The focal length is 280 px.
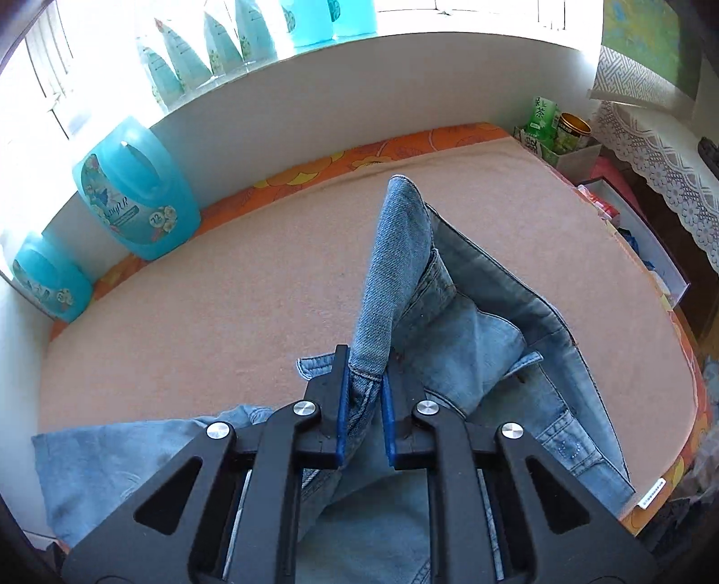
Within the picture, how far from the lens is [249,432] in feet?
0.234

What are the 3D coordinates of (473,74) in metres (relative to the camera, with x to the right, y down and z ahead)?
(0.203, -0.384, 0.348)

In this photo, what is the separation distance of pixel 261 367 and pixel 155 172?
1.010 ft

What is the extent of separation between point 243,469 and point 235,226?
0.349 metres

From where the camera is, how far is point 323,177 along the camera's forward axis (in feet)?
1.234

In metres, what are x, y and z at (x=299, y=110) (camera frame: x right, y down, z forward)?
(-0.089, -0.268, 0.340)

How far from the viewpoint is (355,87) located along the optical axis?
1.100ft

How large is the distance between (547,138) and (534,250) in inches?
13.45

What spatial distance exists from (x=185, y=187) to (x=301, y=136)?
0.197 m

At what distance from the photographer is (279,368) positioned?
22.5 cm

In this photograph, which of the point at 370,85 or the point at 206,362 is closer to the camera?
the point at 206,362

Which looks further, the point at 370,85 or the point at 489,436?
the point at 370,85

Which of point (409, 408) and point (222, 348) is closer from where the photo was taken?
point (409, 408)

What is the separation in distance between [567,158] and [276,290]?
0.554 metres

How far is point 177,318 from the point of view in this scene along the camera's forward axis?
0.921ft

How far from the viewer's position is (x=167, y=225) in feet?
1.094

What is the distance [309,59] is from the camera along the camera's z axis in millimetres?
280

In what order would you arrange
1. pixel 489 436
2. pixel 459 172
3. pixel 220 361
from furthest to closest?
pixel 459 172
pixel 220 361
pixel 489 436

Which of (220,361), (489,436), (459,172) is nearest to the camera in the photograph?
(489,436)

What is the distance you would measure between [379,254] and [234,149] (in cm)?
37.0

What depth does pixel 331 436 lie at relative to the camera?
2.81 inches

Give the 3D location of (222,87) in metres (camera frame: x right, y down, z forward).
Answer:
(-0.188, -0.279, 0.269)

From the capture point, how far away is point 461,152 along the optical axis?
0.361 metres
